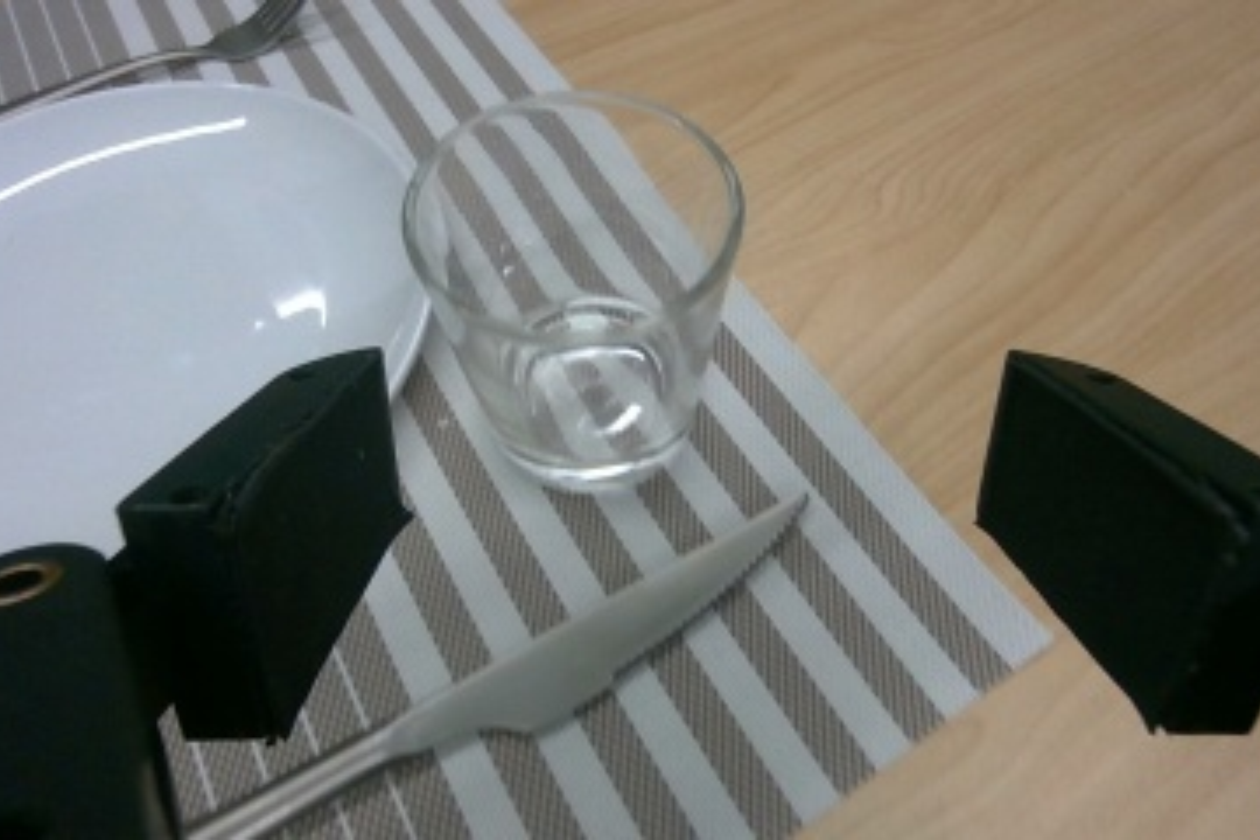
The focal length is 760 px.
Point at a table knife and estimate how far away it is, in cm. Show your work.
Location: (537, 684)
Opposite edges: (495, 664), (531, 728)
Size in the image = sqrt((531 - 495)**2 + (728 - 664)**2) = 73 px
Real size ~ 1.8 cm
Depth = focal length * real size / size in the image = 760 * 1.8 / 73 = 18.7 cm
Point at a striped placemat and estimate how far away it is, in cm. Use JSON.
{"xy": [873, 631], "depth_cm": 20.3}
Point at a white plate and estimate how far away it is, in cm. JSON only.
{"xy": [155, 253], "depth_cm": 26.2}
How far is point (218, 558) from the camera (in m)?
0.07
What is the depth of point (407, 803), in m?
0.18
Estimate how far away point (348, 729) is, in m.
0.19
